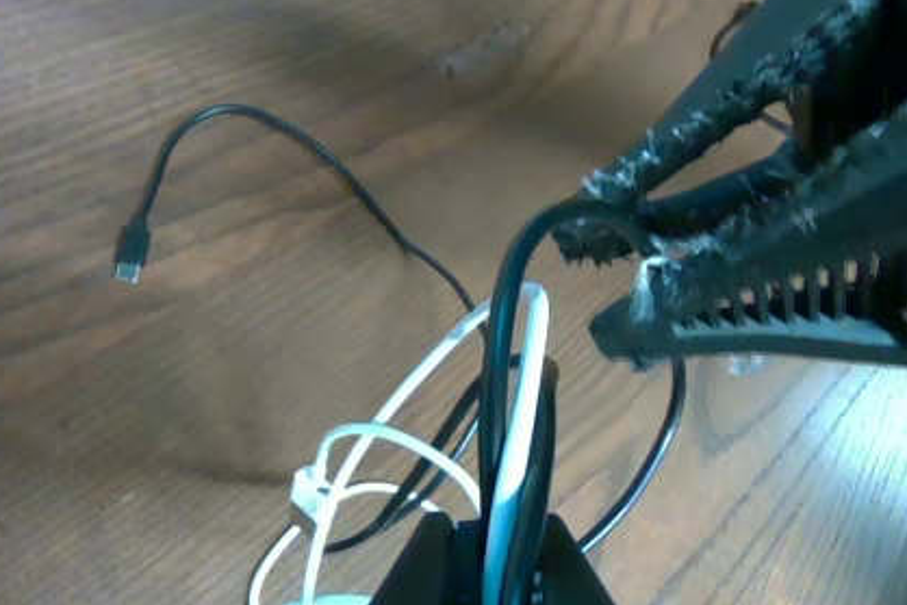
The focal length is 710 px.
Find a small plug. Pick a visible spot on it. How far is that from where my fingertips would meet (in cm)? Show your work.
Where the fingertips would meet: pixel (488, 554), depth ~ 9.5 cm
Small plug: pixel (131, 250), depth ~ 28.7 cm
Ahead = object depth - fingertip depth = 28.7 - 9.5 = 19.2 cm
Right of the fingertips ~ -14.8 cm
Down from the fingertips ~ -5.6 cm
Distance = sqrt(ahead**2 + right**2 + down**2) = sqrt(19.2**2 + (-14.8)**2 + (-5.6)**2) = 24.9 cm
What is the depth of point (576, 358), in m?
0.36
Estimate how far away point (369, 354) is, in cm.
31.8
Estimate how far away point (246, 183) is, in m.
0.33
